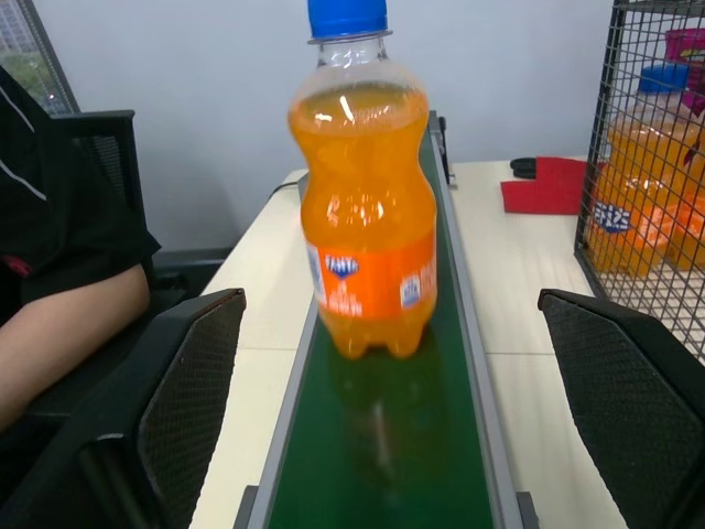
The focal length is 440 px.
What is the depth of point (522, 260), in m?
0.41
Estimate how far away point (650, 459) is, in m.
0.07
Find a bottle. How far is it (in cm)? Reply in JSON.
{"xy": [358, 115], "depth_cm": 17.2}
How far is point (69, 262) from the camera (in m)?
0.50
